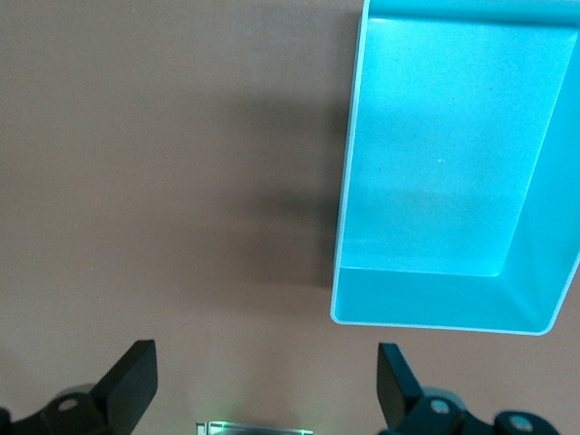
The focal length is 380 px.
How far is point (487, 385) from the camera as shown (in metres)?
0.577

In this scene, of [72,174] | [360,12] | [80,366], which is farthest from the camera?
[80,366]

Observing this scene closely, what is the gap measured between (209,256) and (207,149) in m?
0.144

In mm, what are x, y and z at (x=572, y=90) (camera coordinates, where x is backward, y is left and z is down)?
(-386, -296, -133)

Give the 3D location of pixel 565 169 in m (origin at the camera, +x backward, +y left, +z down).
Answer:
(-0.392, -0.293, -0.051)

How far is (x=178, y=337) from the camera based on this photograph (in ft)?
1.832

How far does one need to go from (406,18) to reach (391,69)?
0.050 meters

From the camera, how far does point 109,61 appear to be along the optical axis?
0.407 metres

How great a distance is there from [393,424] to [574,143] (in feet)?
1.300

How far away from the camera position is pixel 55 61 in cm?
40.9

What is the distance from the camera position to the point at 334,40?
0.390 m

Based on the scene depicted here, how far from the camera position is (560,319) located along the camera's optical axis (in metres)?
0.521

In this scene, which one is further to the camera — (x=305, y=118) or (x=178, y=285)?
(x=178, y=285)

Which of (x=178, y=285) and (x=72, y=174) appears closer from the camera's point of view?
(x=72, y=174)

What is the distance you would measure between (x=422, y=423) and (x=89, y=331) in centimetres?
58.2

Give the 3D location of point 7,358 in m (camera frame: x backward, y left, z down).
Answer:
(-0.589, 0.440, 0.220)

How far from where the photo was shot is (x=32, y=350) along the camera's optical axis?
58.0 centimetres

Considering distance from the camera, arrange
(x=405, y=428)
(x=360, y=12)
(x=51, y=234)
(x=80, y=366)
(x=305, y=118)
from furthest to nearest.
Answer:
(x=80, y=366), (x=51, y=234), (x=305, y=118), (x=360, y=12), (x=405, y=428)

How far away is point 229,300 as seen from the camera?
527 mm

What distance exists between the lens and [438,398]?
0.350 feet

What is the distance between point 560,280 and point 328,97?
0.314m

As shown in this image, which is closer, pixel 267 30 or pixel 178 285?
pixel 267 30

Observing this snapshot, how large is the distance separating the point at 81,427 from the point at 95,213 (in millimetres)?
434
